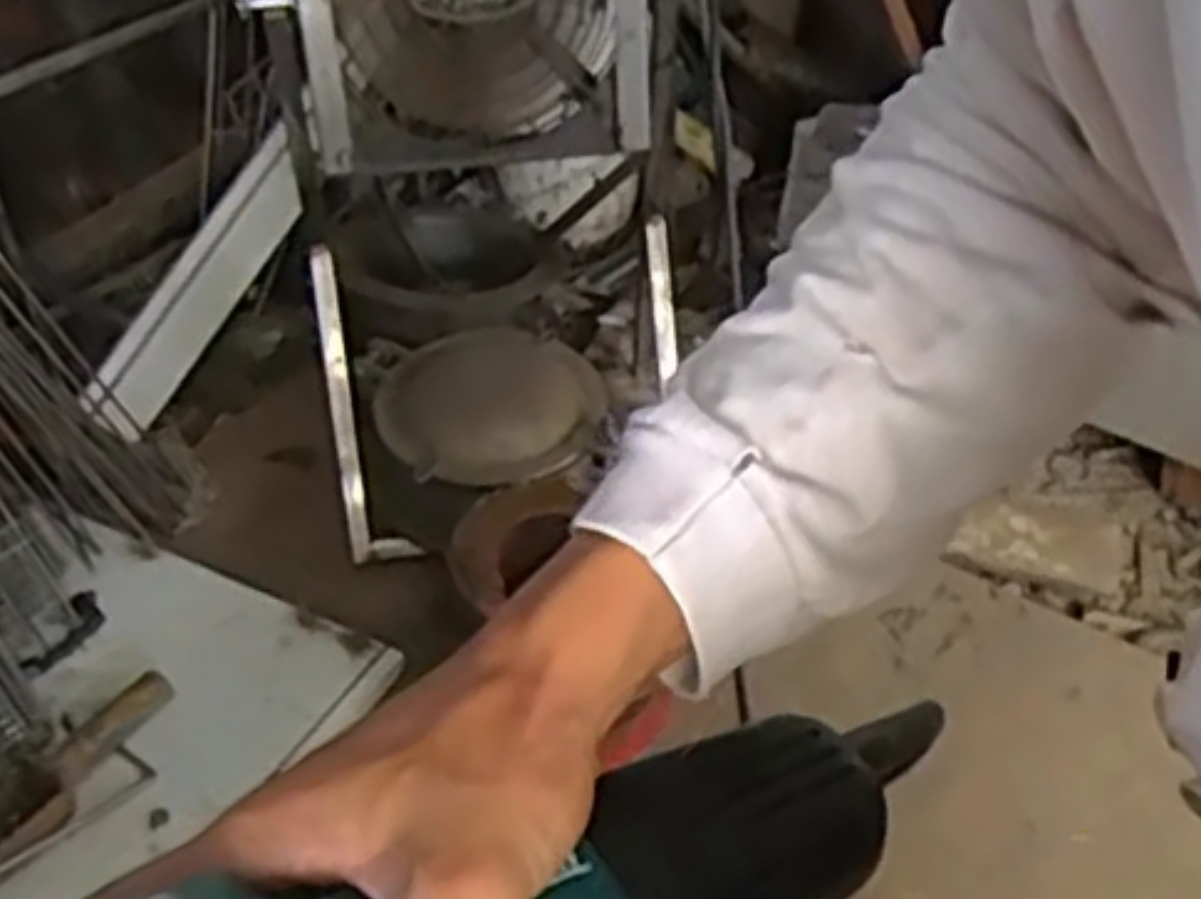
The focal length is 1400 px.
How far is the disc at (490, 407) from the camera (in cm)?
141.1
